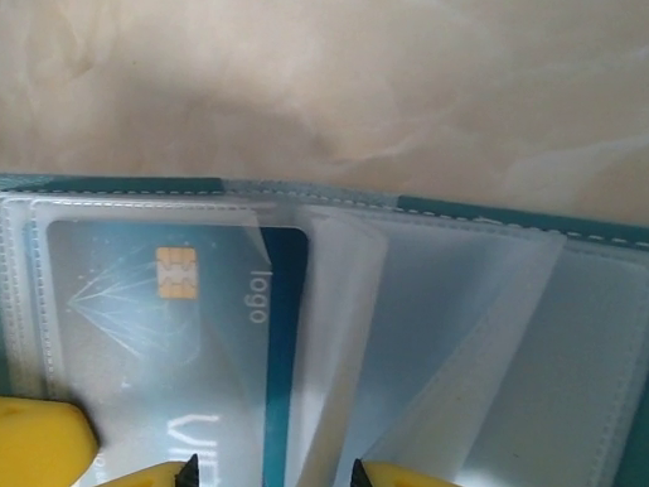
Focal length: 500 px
<question>Sideways and up-down adjustment to point the claw at the holder at (611, 369)? A rough figure will do.</question>
<answer>Roughly 6 cm right and 3 cm up.</answer>
<question>Give the straight-line distance between the blue credit card at (170, 331) and the tool tip. A rough figure will do.</question>
<answer>4 cm from the fingertips.</answer>
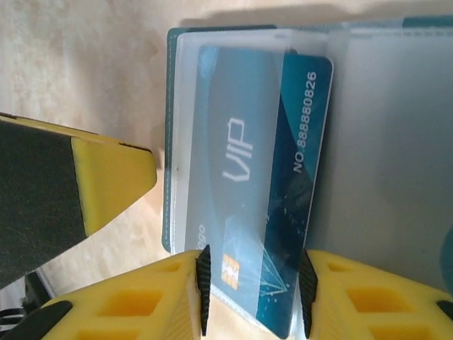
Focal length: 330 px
<question>Sideways and up-down adjustment to point the claw at the blue VIP credit card at (253, 145)? A rough figure will do.</question>
<answer>Roughly 0 cm left and 3 cm up.</answer>
<question>Give the straight-line distance between the open card holder at (174, 103) and the tool tip. A rough figure will do.</question>
<answer>7 cm from the fingertips.</answer>
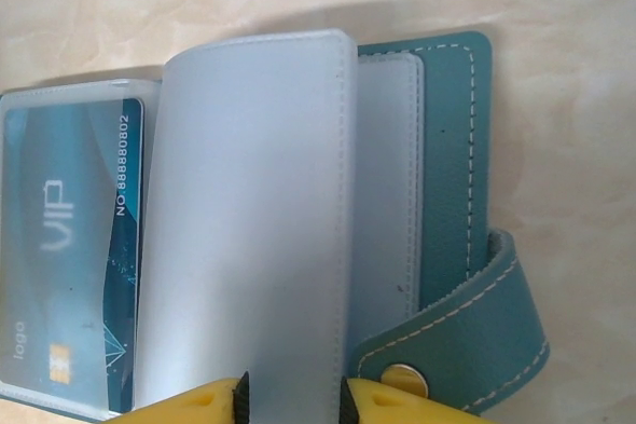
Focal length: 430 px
<question>Sideways and up-down adjustment to point the claw at the teal strap at (485, 332)? A rough figure will do.</question>
<answer>Roughly 4 cm right and 2 cm up.</answer>
<question>Give the straight-line distance between the blue credit card at (66, 223) and the tool tip. A rough figure will do.</question>
<answer>8 cm from the fingertips.</answer>
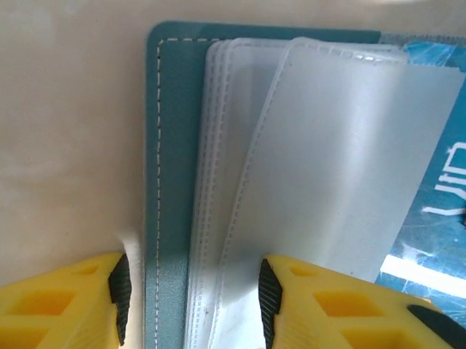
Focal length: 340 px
<question>Sideways and up-down adjustment to point the claw at the glossy blue printed card at (438, 230)? A rough figure will do.</question>
<answer>Roughly 8 cm right and 0 cm up.</answer>
